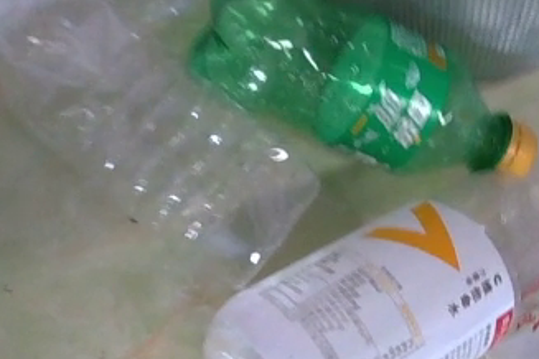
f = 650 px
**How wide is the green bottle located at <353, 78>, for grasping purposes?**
5.6 cm

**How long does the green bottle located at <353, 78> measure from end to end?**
15.7 cm

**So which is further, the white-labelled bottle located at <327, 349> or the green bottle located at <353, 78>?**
the green bottle

